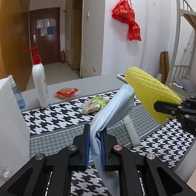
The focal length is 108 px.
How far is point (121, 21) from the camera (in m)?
1.103
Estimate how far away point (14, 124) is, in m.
0.163
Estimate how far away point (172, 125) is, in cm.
27.9
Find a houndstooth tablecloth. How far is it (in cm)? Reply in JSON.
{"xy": [62, 115], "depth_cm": 31.7}
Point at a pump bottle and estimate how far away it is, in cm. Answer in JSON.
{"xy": [39, 85], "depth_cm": 29.5}
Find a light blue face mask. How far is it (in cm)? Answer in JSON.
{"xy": [114, 106], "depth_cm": 11.7}
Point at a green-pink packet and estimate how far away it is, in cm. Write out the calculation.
Location: (93, 104)
Edge pixels: (81, 112), (104, 98)
Apparent size = √((104 - 81)² + (112 - 98)²) = 27 px
True size ≈ 8.4 cm
Distance = focal length · true size / apparent size = 108 · 8.4 / 27 = 33.6 cm
